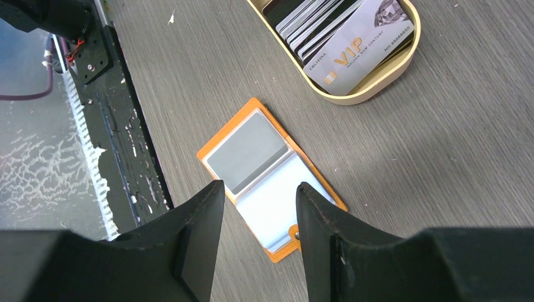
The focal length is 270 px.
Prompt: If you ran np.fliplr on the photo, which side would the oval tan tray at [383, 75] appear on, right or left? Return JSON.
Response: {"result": "left"}

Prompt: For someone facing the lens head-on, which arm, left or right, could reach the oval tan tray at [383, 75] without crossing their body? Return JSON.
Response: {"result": "left"}

